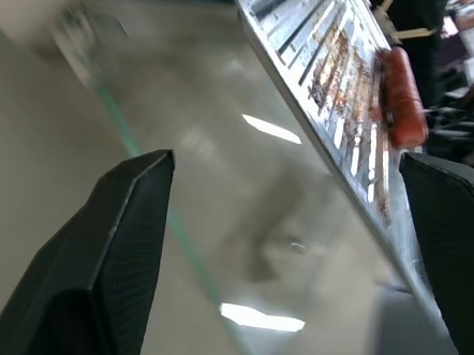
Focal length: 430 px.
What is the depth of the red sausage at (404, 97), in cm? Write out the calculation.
Physical span ~ 1.9 cm
Endpoints: (385, 100), (418, 96)
Apparent span = sqrt((418 - 385)**2 + (100 - 96)**2) = 33 px
Depth = focal length * physical span / apparent span = 430 * 1.9 / 33 = 24.8 cm
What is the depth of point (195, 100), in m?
0.233
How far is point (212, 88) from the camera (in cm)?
25.0
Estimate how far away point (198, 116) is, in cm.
22.9
